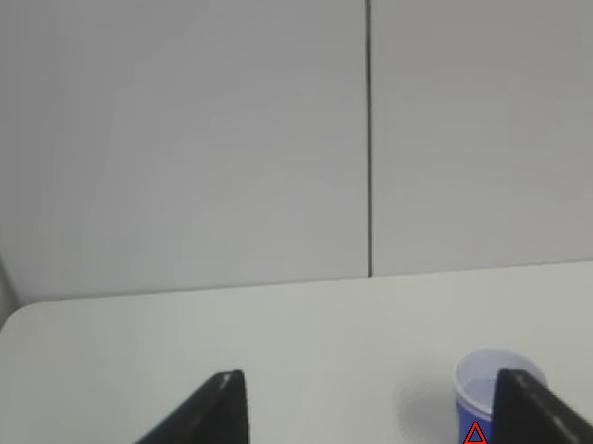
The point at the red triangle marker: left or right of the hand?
Right
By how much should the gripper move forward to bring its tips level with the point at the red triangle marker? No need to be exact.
247 millimeters
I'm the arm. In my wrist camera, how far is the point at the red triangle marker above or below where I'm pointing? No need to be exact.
197 millimeters down
